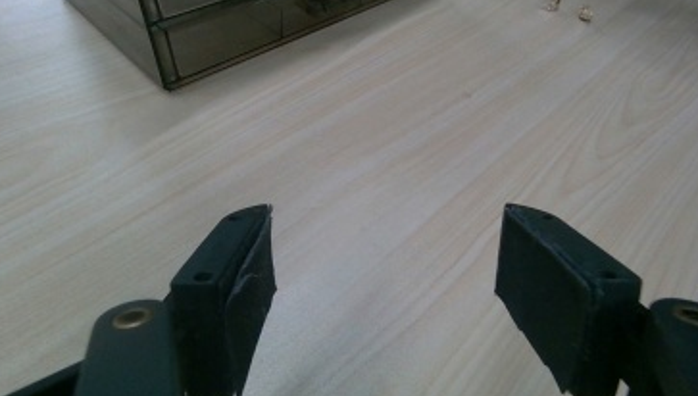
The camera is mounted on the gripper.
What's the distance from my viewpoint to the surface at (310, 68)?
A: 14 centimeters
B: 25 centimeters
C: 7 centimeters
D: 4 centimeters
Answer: B
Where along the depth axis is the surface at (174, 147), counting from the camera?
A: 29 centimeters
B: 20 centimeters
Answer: B
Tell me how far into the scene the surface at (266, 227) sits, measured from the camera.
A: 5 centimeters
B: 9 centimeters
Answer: B
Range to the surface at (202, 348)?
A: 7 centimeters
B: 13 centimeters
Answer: A
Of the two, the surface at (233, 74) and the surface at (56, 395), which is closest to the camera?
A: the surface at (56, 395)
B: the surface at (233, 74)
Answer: A
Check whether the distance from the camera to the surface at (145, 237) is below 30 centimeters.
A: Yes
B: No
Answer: A
